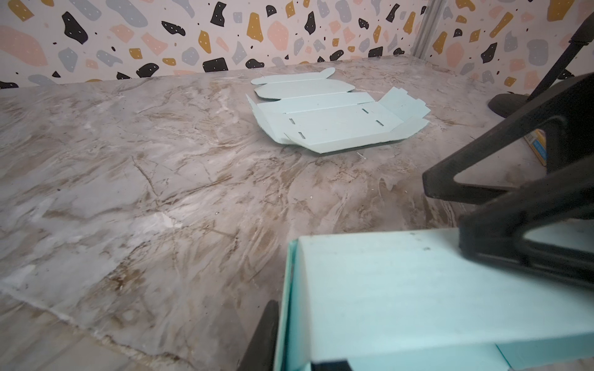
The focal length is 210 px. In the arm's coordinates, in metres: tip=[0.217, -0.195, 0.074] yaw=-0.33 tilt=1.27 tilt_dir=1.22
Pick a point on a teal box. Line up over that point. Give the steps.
Teal box: at (388, 303)
Where the gripper would land: (291, 316)
Offset right in the picture ≈ 0.026 m
Offset up in the picture ≈ -0.009 m, ignoring height (the point only appears above the landing spot because of the viewpoint)
Picture right, in the arm's axes = (cos(yaw), sin(yaw)) = (cos(-0.33), sin(-0.33)) = (0.946, -0.324)
Picture up, in the arm's axes = (-sin(yaw), cos(yaw)) = (0.324, 0.946)
Move = offset right × picture right + offset up × picture up = 0.026 × (0.946, -0.324) + (-0.009) × (0.324, 0.946) = (0.022, -0.017) m
Target = tip + move = (0.217, -0.195) + (0.022, -0.017) = (0.239, -0.212) m
Length of the move = √(0.022² + (-0.017)²) = 0.028 m
Lined up already (within 0.02 m)? 0.028 ≥ 0.02, so no
